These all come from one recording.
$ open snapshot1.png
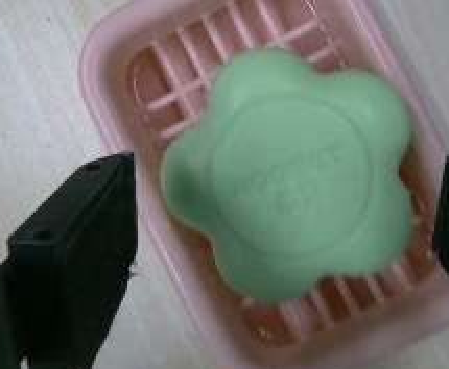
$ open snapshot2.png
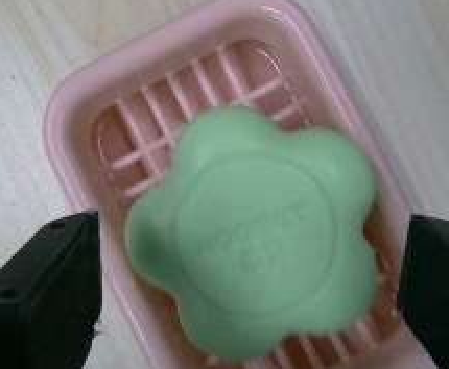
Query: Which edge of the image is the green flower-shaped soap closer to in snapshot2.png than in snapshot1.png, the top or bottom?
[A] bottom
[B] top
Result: [A]
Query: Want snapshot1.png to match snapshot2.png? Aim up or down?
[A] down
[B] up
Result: [B]
